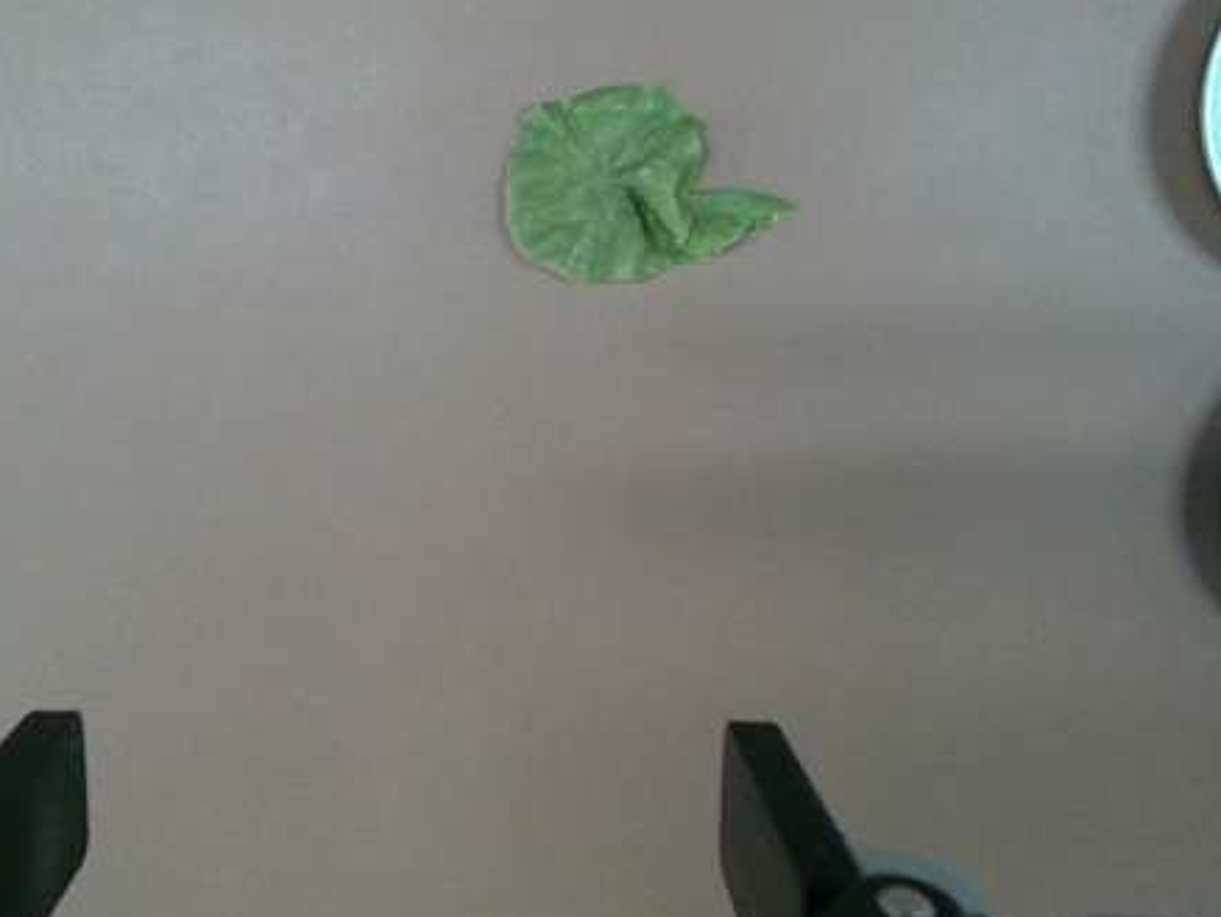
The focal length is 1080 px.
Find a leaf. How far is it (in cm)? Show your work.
Pixel: (606, 207)
Edge pixels: (616, 87), (661, 268)
Span in pixels = √((661 − 616)² + (268 − 87)²) = 187 px
Real span ≈ 10.0 cm
Depth = focal length × real span / span in pixels = 1080 × 10.0 / 187 = 57.8 cm
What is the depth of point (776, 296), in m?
0.594
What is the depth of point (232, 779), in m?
0.639
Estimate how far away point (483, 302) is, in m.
0.599
